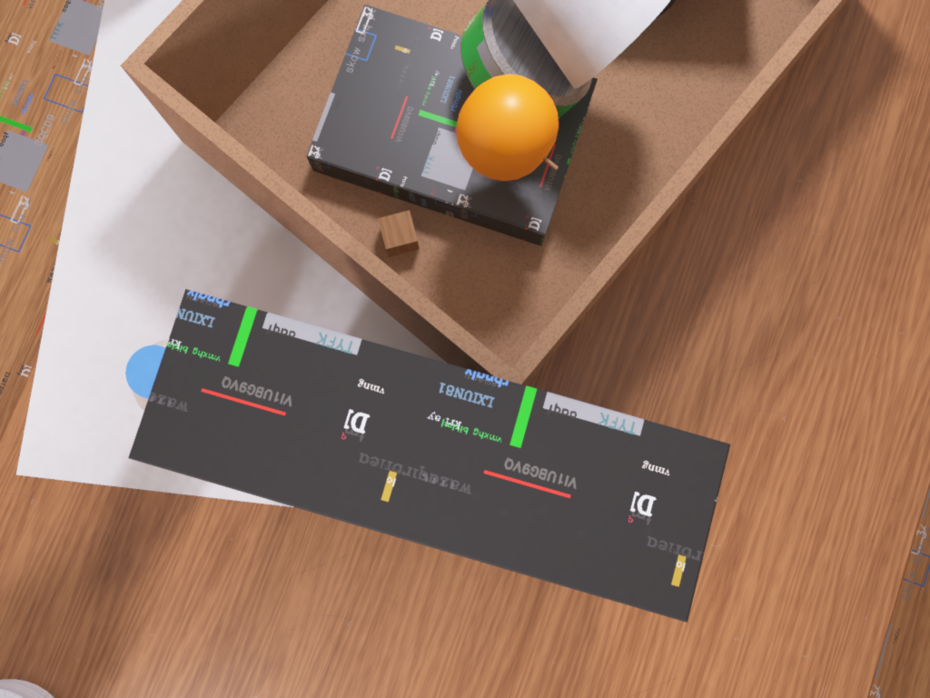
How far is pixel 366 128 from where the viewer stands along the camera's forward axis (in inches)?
24.79

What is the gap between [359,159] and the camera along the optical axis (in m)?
0.626

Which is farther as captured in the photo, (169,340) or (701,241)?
(701,241)

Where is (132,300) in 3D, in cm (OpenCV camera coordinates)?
(-23.2, -3.4, 64.4)

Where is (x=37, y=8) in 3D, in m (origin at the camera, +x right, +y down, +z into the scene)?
(-0.646, -0.514, 1.399)

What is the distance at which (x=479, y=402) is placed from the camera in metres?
0.325

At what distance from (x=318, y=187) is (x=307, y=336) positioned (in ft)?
1.136

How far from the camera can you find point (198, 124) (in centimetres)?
53.8

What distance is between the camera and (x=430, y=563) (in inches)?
24.32

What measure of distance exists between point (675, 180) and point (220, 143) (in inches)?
10.38

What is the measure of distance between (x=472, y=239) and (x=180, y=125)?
0.206 meters

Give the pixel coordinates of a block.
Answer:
(399,234)

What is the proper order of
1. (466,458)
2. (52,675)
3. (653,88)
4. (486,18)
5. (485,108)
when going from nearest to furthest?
(466,458) → (485,108) → (486,18) → (52,675) → (653,88)

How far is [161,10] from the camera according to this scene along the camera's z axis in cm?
67.7

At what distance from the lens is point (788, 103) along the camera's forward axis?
0.666 metres

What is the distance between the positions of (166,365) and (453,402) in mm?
102

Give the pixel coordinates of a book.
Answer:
(413, 130)

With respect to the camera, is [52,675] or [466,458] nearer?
[466,458]

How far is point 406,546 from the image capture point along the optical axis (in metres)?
0.619
